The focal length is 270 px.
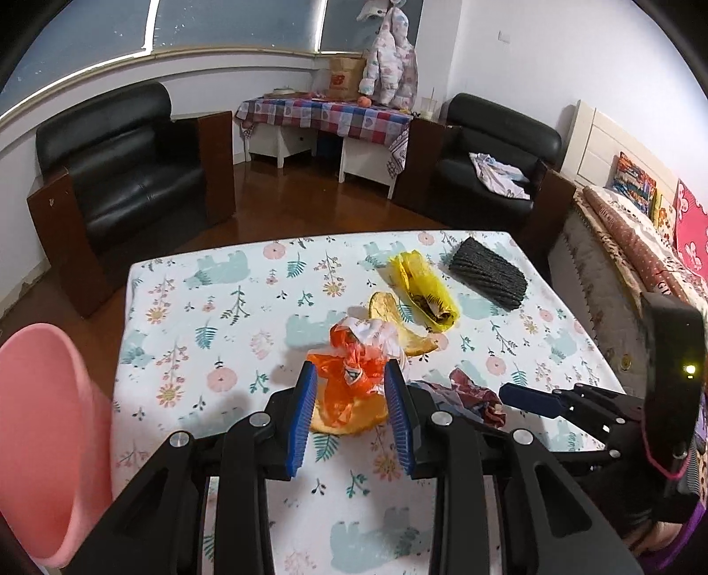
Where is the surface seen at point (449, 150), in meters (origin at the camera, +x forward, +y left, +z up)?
(1.307, -0.547, 0.850)

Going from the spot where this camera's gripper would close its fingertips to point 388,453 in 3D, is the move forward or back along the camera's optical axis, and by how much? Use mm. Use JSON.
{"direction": "forward", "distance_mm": 31}

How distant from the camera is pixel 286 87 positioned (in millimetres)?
1753

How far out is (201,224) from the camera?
106.9cm

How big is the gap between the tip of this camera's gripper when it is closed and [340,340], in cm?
3.8

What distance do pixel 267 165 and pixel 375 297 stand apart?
2.032 m

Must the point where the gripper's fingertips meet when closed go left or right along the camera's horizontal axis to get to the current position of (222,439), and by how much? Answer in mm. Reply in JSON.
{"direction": "left", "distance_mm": 41}

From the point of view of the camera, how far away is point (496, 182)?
3.700 ft

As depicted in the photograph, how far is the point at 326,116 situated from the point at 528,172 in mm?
1290

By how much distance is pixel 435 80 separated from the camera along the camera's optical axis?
4.493 ft

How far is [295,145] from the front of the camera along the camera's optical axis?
1829 millimetres

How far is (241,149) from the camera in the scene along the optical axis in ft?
5.999

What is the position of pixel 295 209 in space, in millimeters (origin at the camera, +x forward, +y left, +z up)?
(1374, 304, 483)

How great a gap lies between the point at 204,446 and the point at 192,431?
11.0 cm

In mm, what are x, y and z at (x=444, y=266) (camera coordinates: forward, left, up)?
(312, -110, 40)

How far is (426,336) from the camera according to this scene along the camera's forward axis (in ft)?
0.774

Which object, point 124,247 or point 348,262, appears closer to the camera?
point 348,262

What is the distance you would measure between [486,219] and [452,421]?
1.396m

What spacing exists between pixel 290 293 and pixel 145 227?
94.7 centimetres

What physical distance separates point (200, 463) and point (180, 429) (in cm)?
11.7

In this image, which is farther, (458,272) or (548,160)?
(548,160)

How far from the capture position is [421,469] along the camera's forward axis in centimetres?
6.6

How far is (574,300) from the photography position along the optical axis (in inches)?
30.04

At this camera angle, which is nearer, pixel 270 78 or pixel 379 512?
pixel 379 512

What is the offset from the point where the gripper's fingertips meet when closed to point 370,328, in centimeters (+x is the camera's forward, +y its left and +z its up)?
(3.6, -1.1, 1.8)

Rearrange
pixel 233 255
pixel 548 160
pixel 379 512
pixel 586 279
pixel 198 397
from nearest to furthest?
pixel 379 512 < pixel 198 397 < pixel 233 255 < pixel 586 279 < pixel 548 160

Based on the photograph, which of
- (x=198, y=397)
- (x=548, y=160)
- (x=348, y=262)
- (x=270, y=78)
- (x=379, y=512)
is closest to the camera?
(x=379, y=512)
